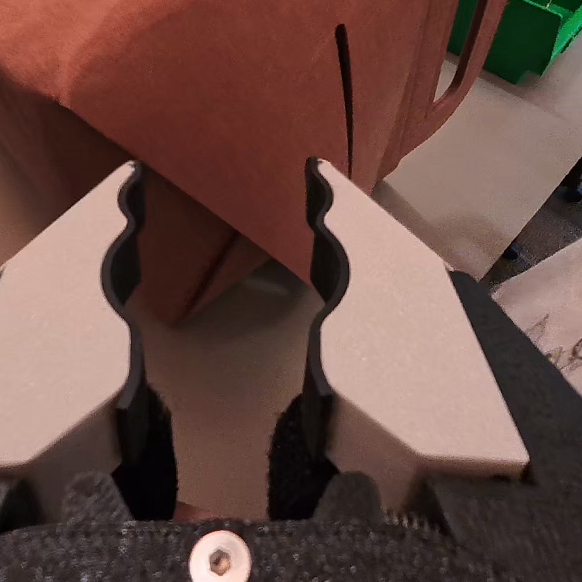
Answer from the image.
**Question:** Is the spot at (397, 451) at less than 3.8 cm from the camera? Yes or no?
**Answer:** no

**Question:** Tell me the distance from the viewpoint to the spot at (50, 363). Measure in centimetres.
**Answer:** The camera is 7.4 cm from the spot at (50, 363).

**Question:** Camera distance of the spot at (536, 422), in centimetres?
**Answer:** Close to 7.5 cm.

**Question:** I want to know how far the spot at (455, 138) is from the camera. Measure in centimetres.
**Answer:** About 55.9 cm from the camera.

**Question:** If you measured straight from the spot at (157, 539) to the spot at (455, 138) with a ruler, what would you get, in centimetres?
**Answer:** It comes to 57.2 cm.

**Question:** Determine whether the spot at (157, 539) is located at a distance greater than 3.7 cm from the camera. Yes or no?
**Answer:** yes

